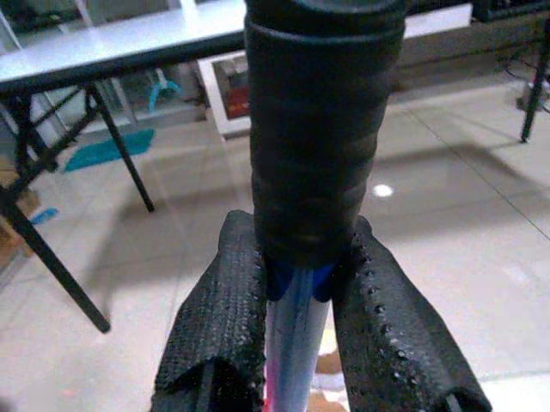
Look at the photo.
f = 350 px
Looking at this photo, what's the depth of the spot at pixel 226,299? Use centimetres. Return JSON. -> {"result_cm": 6.0}
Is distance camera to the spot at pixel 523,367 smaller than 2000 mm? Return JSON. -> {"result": true}
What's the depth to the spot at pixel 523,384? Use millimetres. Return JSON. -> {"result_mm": 722}
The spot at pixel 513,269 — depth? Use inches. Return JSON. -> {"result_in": 36.1}
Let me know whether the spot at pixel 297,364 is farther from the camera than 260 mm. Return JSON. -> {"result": false}
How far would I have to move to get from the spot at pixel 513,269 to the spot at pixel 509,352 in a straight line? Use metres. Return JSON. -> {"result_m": 0.241}
